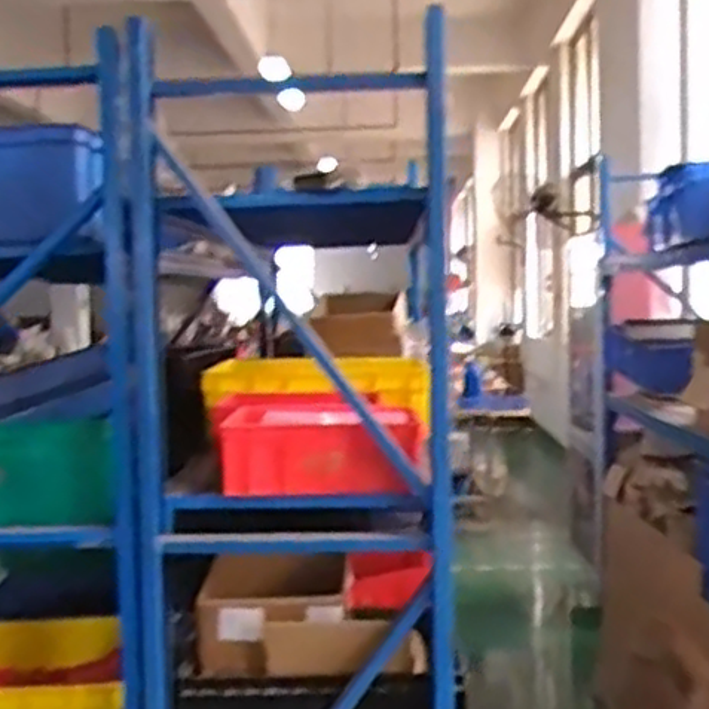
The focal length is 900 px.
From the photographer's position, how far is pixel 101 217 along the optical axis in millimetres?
1723

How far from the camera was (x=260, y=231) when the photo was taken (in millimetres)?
2078

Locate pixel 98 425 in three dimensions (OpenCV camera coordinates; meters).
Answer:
(-0.533, 0.148, 1.883)

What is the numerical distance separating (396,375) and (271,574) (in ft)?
2.167

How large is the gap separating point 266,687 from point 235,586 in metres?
0.208

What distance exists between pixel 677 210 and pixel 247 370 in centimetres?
119.3

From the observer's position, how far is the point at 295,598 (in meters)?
1.848

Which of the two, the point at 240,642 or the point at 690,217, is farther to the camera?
the point at 690,217

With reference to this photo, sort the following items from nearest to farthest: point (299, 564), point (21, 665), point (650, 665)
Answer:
point (299, 564), point (21, 665), point (650, 665)

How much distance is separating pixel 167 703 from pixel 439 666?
21.23 inches

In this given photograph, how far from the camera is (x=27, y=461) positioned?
6.192 feet

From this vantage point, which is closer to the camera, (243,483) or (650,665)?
(243,483)

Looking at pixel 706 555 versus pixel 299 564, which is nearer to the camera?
pixel 299 564

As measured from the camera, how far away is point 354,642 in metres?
1.785

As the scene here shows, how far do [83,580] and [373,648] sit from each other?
3.675ft

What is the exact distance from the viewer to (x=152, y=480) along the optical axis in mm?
1728

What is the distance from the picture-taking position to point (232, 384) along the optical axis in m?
2.233

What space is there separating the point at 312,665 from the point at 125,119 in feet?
3.680

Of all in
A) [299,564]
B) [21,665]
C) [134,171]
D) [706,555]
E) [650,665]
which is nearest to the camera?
[134,171]

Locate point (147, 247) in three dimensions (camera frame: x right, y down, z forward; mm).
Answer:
(-403, -209, 1757)

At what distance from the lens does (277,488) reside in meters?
1.790

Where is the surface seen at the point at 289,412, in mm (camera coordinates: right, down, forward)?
(-140, 123, 1923)

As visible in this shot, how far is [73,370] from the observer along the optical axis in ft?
6.513
